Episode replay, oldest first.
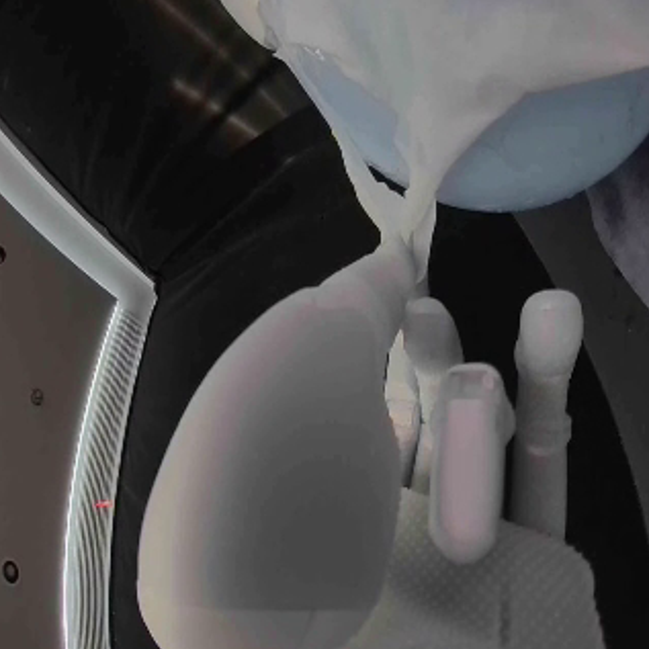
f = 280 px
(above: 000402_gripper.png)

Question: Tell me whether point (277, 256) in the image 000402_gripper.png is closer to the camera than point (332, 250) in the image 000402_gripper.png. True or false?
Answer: False

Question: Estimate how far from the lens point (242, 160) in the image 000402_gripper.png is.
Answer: 115.5 cm

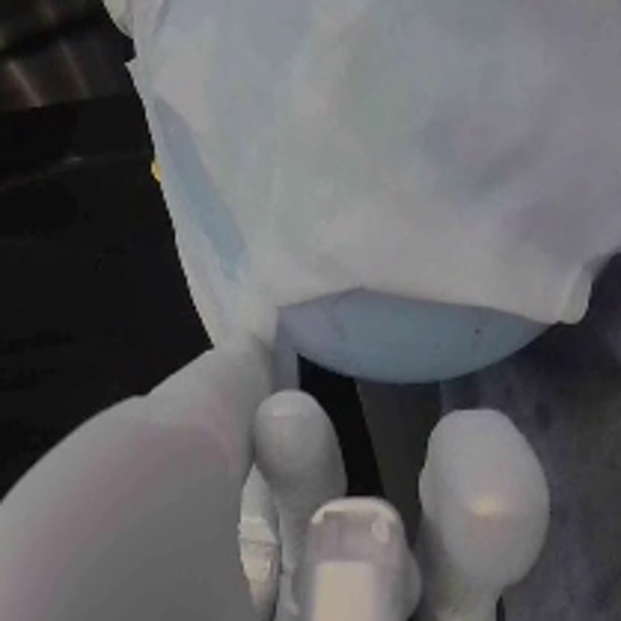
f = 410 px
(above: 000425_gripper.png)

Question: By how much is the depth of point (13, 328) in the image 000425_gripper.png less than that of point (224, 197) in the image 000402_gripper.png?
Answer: 51.2 cm

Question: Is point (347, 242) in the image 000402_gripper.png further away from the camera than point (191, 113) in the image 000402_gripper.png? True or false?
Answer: False

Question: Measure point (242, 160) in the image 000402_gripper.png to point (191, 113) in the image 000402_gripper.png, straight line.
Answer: 28.6 cm

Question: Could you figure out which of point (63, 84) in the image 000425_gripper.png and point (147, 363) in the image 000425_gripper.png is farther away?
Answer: Point (63, 84) in the image 000425_gripper.png

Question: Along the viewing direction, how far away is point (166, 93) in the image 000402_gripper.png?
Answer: 92.7 cm

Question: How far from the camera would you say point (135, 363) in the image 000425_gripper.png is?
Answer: 73.4 cm

